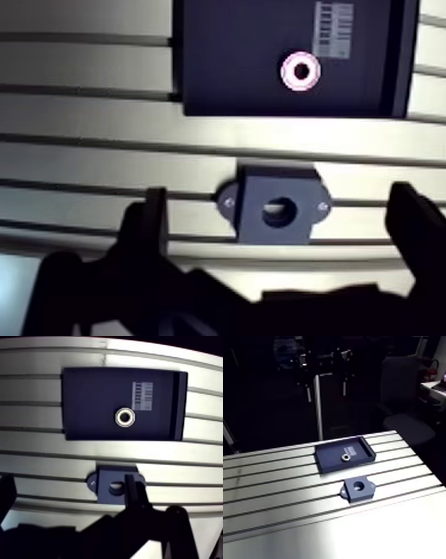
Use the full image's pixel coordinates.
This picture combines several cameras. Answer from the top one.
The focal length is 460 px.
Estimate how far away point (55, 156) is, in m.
0.43
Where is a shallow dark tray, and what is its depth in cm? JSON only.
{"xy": [233, 44], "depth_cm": 39.4}
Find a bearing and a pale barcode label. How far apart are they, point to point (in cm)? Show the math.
Bearing: at (301, 71), depth ≈ 40.2 cm
Pale barcode label: at (334, 31), depth ≈ 39.1 cm
Offset across the image ≈ 4.6 cm
Depth offset = 40.2 − 39.1 = 1.1 cm
Distance = √(offset across the image² + depth offset²) = √(4.6² + 1.1²) = 4.7 cm
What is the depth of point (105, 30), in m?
0.39
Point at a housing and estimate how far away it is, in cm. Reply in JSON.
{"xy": [277, 207], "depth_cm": 46.1}
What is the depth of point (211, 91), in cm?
40.8
